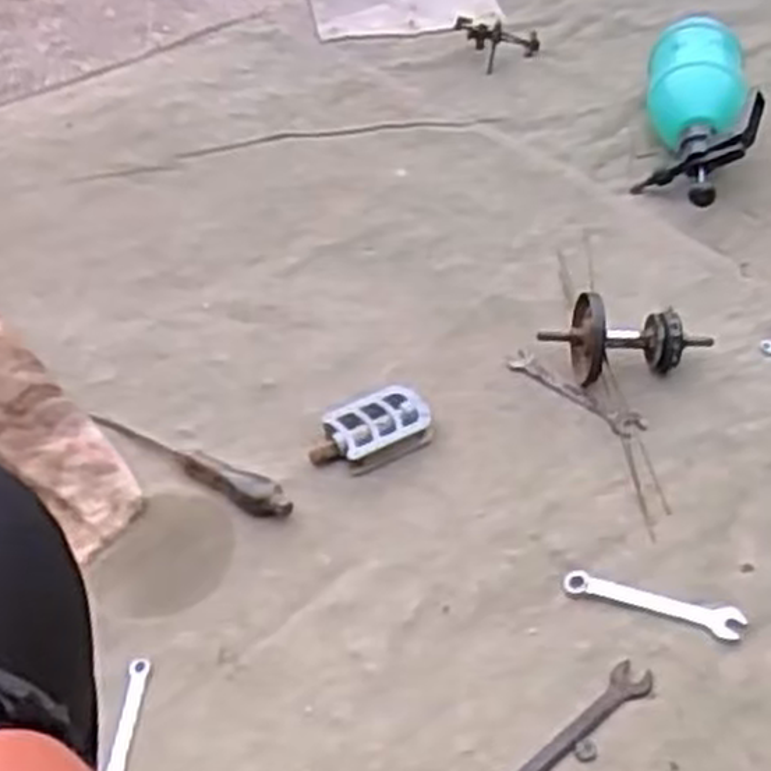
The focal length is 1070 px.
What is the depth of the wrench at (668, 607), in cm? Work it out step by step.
Edges: (562, 582), (746, 628)
Actual span parallel to the image plane ≈ 15.3 cm
Apparent span = √((746 - 562)² + (628 - 582)²) = 190 px
Distance = focal length × actual span / apparent span = 1070 × 15.3 / 190 = 86.2 cm
